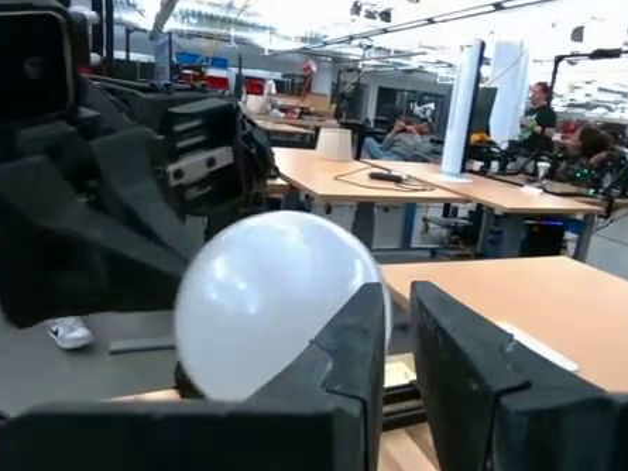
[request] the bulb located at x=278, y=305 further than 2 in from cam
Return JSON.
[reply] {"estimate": true}
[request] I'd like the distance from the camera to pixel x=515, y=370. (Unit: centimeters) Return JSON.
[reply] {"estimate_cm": 6.3}
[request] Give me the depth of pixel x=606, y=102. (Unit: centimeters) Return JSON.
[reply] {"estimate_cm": 393.6}
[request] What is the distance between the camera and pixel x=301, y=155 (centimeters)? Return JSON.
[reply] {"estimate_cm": 296.4}
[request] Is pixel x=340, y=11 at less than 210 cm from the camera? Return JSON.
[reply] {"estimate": false}
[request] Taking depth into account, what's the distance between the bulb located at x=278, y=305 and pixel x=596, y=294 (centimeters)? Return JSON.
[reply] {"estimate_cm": 122.6}
